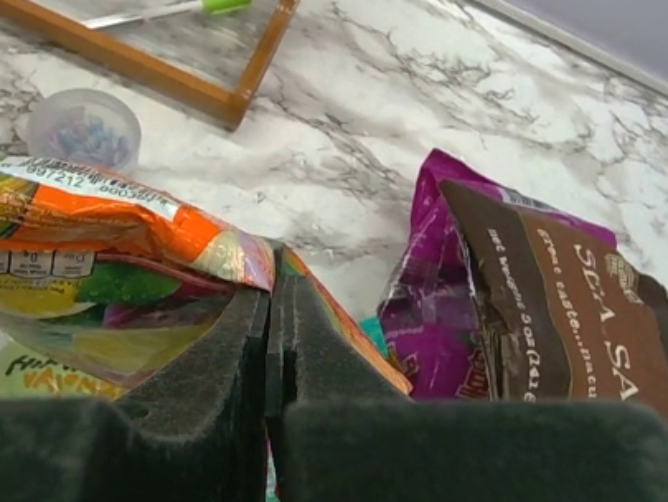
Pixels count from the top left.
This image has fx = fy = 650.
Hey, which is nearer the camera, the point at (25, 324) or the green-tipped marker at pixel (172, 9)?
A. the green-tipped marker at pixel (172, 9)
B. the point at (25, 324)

B

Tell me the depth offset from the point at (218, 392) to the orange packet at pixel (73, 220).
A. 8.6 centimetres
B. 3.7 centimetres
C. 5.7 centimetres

B

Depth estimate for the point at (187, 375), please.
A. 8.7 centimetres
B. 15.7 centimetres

A

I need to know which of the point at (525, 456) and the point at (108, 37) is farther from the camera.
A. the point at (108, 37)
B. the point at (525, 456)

A

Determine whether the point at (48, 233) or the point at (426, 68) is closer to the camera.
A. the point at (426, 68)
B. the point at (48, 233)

B

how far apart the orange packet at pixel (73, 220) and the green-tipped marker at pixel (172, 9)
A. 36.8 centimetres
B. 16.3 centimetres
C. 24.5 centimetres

A

